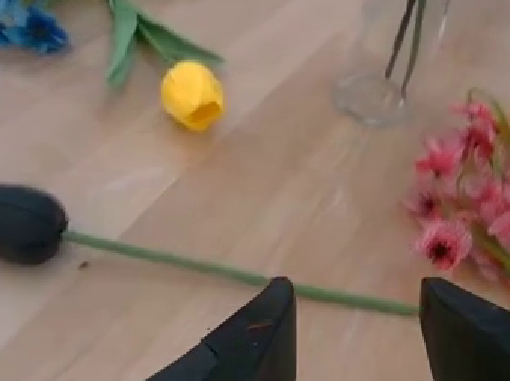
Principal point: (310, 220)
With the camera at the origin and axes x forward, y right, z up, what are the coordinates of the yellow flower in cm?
(26.0, -6.2, 6.2)
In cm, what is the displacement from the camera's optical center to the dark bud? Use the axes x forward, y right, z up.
(20.4, -12.6, 0.2)
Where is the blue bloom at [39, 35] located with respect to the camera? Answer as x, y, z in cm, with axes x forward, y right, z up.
(29.0, -16.2, 11.1)
